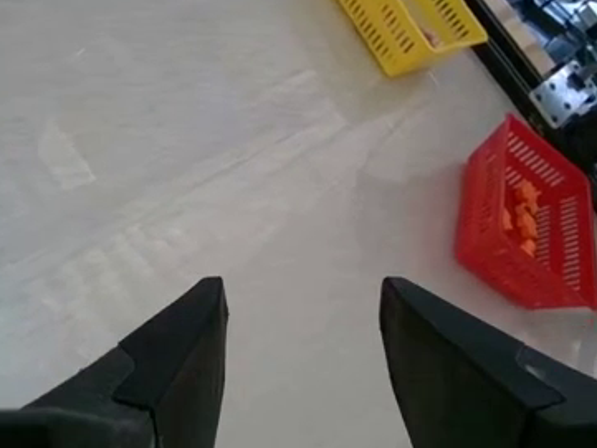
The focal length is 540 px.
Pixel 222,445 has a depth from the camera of 28.3 cm.
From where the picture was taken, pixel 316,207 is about 39.5 cm away.
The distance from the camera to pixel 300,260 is 36.6 cm.
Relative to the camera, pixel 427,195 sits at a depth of 48.0 cm.
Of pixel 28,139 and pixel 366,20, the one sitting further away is pixel 366,20.
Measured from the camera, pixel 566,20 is 265.2 cm away.
